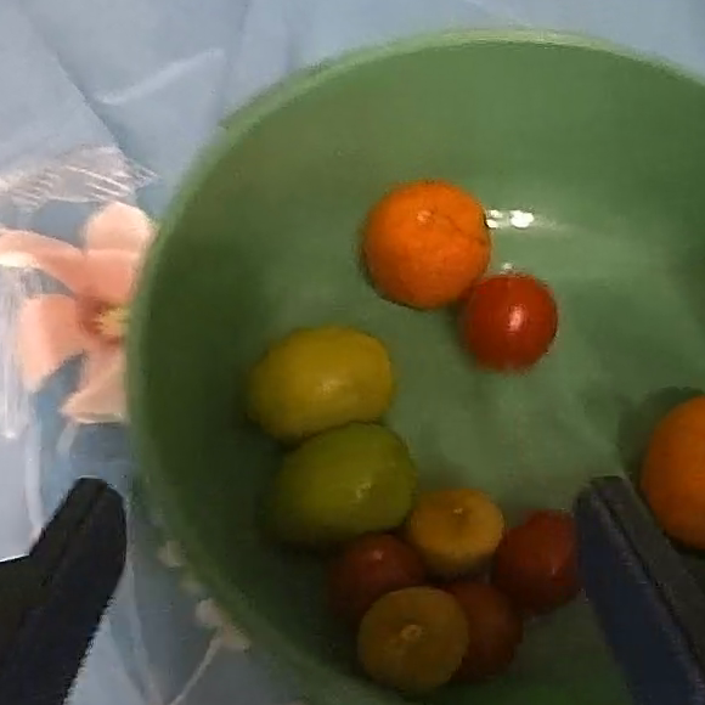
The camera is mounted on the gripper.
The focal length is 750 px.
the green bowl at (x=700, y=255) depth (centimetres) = 24.4
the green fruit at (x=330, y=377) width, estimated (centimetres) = 3.0
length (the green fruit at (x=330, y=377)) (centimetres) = 4.4
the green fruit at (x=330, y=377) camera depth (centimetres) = 21.2
